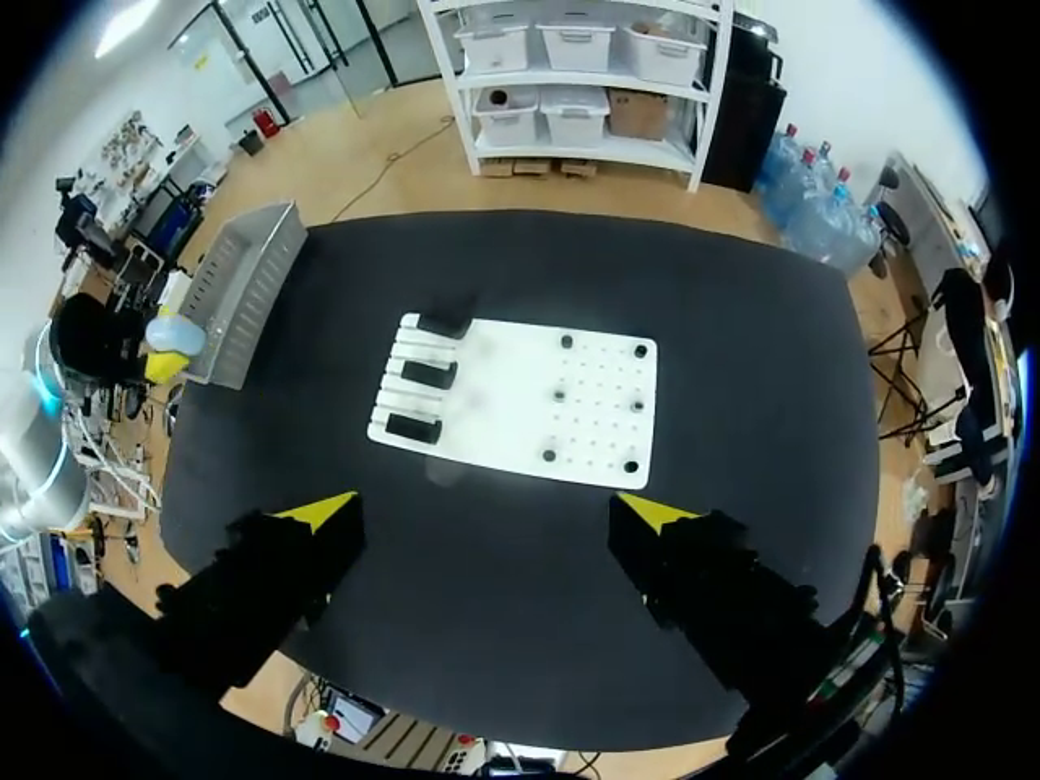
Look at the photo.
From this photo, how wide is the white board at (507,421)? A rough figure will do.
15 cm.
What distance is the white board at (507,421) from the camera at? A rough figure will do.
34 cm.
